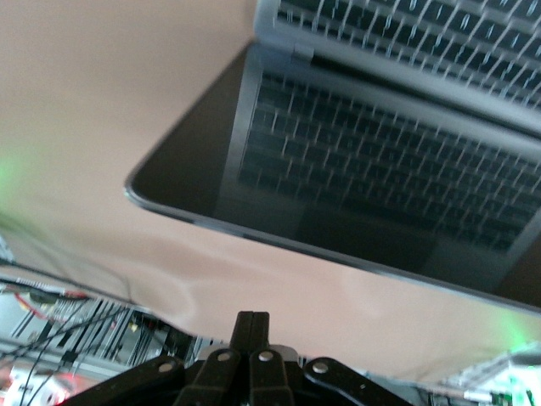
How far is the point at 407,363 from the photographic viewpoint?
597 mm

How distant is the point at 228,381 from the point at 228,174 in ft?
0.288

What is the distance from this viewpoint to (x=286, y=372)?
114mm

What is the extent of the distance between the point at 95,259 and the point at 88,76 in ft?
1.032

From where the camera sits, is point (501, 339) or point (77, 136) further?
point (501, 339)

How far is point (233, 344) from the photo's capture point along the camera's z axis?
12.8 cm

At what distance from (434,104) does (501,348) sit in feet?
1.511

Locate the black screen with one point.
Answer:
(356, 195)

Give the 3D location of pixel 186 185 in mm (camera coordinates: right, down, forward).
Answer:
(-36, -7, 142)

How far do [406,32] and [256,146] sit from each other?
0.483ft

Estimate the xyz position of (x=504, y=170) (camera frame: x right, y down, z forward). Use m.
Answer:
(0.162, -0.023, 0.224)

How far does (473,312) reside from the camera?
455mm

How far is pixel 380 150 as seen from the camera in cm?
20.2

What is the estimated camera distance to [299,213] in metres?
0.152

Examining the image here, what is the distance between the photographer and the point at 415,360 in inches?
22.95

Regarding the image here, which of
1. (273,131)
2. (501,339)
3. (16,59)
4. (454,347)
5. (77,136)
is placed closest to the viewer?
(273,131)

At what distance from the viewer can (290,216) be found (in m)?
0.149

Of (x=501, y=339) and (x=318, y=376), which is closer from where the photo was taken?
(x=318, y=376)
